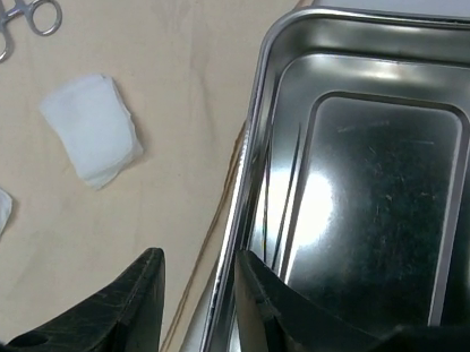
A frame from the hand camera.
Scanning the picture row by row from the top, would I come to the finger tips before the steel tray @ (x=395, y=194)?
No.

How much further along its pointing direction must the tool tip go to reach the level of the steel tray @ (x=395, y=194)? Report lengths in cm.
The steel tray @ (x=395, y=194) is 9.4 cm ahead.

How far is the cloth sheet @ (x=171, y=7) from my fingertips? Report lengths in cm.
Roughly 22.8 cm.

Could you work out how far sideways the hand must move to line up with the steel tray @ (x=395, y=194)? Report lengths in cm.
I'd say 12.1 cm right.

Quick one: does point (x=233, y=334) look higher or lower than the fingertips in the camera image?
Point (x=233, y=334) is lower in the camera image.

